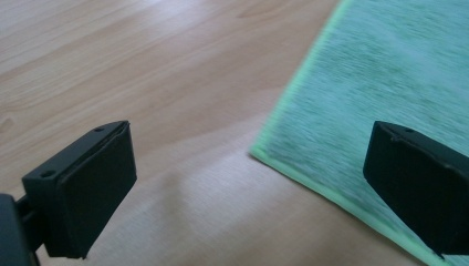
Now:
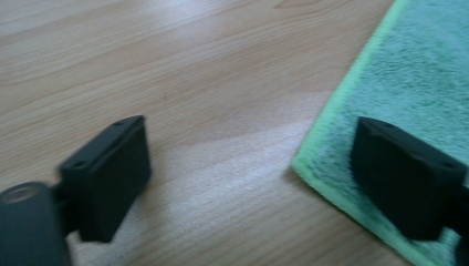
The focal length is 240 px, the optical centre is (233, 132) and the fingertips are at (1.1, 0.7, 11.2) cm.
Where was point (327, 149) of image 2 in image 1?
[281, 133]
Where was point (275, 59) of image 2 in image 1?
[240, 63]
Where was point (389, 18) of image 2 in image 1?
[332, 18]
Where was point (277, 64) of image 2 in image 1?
[241, 68]
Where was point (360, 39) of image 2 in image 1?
[311, 38]
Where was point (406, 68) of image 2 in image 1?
[347, 60]
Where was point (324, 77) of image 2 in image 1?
[281, 74]
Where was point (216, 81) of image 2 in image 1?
[192, 88]
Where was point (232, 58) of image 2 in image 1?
[205, 66]
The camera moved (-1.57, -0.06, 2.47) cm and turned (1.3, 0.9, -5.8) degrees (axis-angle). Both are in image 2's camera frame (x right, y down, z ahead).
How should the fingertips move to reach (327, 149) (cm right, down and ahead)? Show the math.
Match in image 1: (281, 133)
Lens distortion: small
Without the rotation = (281, 133) rotated by (-1.3, -0.9, 5.8) degrees = (277, 143)
Shift in x = 277 − 327 = -50 px
Pixels from centre = 277 − 233 = 44 px
Depth = (focal length × move right − pixels from centre × move ahead) / shift = (240 × (-1.57) − 44 × 2.47) / (-50) = (-376.8 − 108.68) / (-50) = -485.48 / (-50) = 9.7 cm
Right of the camera = (x − centre x) × depth / focal length = (327 − 233) × 9.7 / 240 = 3.8 cm
Down from the camera = (y − centre y) × depth / focal length = (149 − 132) × 9.7 / 240 = 0.7 cm
From the fingertips = (right, down, depth) − fingertips = (3.8, 0.7, 9.7) − (1.1, 0.7, 11.2) = (2.7, 0.0, -1.5) cm
Between the fingers? maybe
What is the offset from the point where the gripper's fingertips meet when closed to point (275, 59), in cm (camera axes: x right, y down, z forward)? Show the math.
Match in image 1: (240, 63)
Lens distortion: small
Without the rotation = (240, 63) rotated by (-1.3, -0.9, 5.8) degrees = (243, 70)
Shift in x = 243 − 275 = -32 px
Pixels from centre = 243 − 233 = 10 px
Depth = (focal length × move right − pixels from centre × move ahead) / shift = (240 × (-1.57) − 10 × 2.47) / (-32) = (-376.8 − 24.7) / (-32) = -401.5 / (-32) = 12.5 cm
Right of the camera = (x − centre x) × depth / focal length = (275 − 233) × 12.5 / 240 = 2.2 cm
Down from the camera = (y − centre y) × depth / focal length = (59 − 132) × 12.5 / 240 = -3.8 cm
From the fingertips = (right, down, depth) − fingertips = (2.2, -3.8, 12.5) − (1.1, 0.7, 11.2) = (1.1, -4.5, 1.3) cm
Between the fingers? no
